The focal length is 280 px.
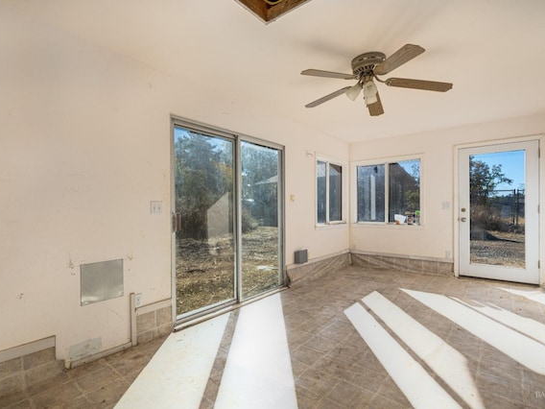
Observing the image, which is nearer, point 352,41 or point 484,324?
point 352,41

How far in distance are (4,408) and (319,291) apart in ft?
11.1

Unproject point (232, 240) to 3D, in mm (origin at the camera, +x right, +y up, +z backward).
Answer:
(-504, -451, -3497)

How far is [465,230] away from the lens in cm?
489

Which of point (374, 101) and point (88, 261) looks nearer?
point (88, 261)

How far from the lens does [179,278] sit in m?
2.93

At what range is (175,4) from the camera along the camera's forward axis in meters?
1.88

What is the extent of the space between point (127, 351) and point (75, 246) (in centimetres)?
102

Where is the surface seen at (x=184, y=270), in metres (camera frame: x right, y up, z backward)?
(-0.95, -0.71, -2.98)

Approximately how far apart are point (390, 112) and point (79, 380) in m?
4.65

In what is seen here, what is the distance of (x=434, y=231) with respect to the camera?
203 inches

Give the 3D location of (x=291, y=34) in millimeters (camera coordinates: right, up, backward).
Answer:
(145, 1348, -2224)

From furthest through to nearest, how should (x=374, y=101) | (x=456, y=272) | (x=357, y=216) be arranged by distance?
1. (x=357, y=216)
2. (x=456, y=272)
3. (x=374, y=101)

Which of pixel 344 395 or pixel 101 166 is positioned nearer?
pixel 344 395

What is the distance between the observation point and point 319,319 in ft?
10.2

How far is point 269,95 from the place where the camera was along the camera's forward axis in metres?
3.46

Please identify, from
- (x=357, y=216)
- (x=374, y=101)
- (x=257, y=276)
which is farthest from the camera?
(x=357, y=216)

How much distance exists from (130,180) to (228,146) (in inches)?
53.3

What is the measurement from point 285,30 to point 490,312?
3.70m

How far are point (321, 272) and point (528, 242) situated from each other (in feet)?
10.3

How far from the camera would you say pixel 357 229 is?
6000 millimetres

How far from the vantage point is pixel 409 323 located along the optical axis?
3004mm

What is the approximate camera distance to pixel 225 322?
9.80ft
